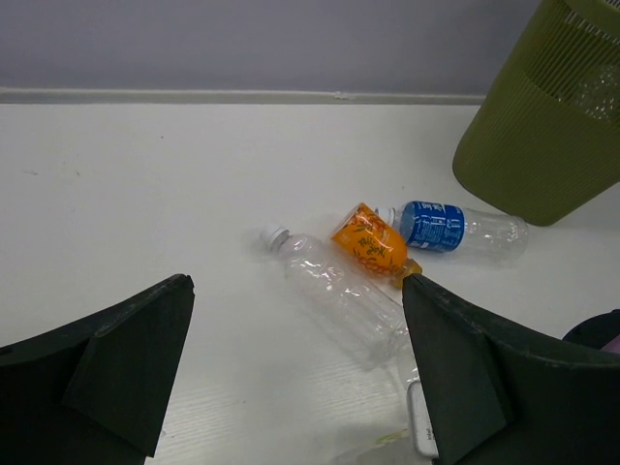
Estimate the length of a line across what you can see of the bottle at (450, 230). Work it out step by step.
True size ≈ 6.1 cm
Endpoints: (447, 251), (454, 206)
Apparent size = sqrt((454 - 447)^2 + (251 - 206)^2) = 46 px
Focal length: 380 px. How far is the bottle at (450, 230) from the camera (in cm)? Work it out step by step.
Depth = focal length * true size / apparent size = 380 * 6.1 / 46 = 50.4 cm
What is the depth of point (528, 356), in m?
0.068
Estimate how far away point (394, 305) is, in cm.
42.4
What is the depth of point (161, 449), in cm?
35.9
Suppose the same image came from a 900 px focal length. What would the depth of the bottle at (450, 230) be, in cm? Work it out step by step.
Depth = focal length * true size / apparent size = 900 * 6.1 / 46 = 119.3 cm
